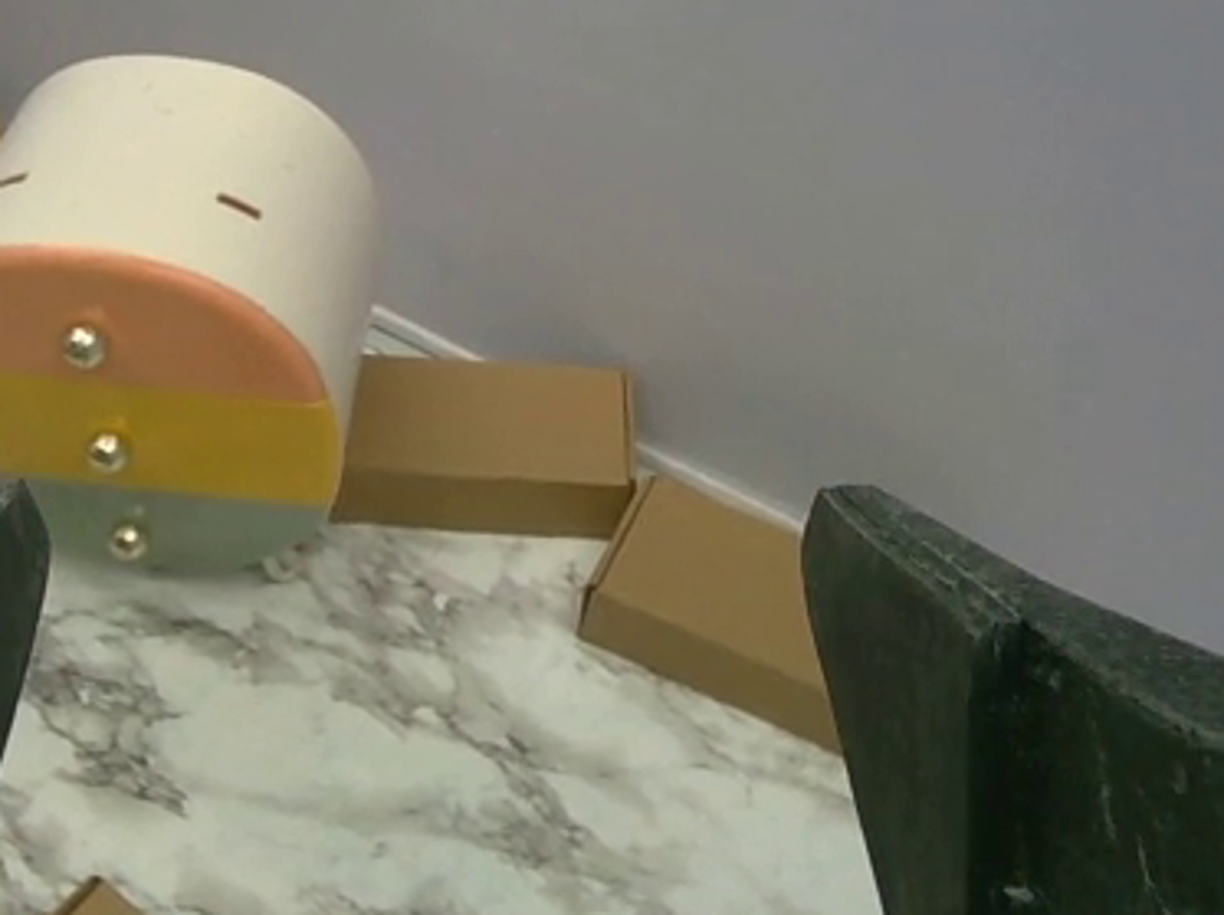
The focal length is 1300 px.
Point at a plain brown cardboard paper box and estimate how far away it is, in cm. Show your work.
Location: (470, 447)
Endpoints: (482, 528), (490, 361)
Apparent span = √((490 − 482)² + (528 − 361)²) = 167 px
Actual span ≈ 10.6 cm
Distance = focal length × actual span / apparent span = 1300 × 10.6 / 167 = 82.5 cm
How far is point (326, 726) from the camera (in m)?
0.703
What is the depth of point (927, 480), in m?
0.751
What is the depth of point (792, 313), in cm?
73.0
